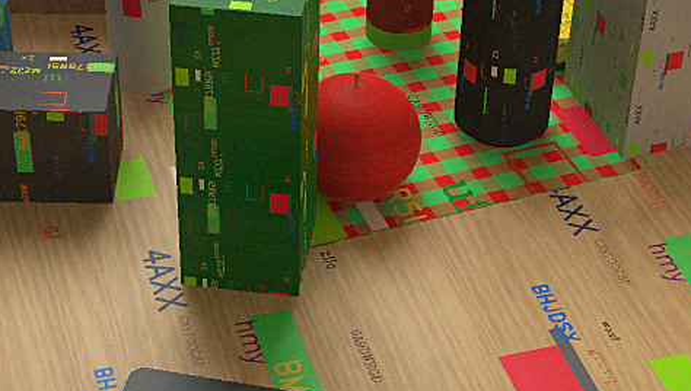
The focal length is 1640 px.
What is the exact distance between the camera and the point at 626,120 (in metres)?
1.075

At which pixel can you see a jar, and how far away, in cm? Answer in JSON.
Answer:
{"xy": [510, 28], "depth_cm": 103.4}

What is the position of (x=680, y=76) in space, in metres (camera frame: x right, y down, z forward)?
(0.217, -0.077, 1.063)

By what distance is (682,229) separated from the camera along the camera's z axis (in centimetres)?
103.7

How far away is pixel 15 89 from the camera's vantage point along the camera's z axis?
101.4cm

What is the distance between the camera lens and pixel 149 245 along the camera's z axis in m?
1.011

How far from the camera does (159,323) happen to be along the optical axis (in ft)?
3.140

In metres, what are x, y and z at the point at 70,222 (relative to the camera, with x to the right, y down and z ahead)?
(-0.171, 0.017, 1.027)

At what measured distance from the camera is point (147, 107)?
1.126 meters

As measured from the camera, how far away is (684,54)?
1.052 m

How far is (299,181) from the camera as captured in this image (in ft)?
3.025
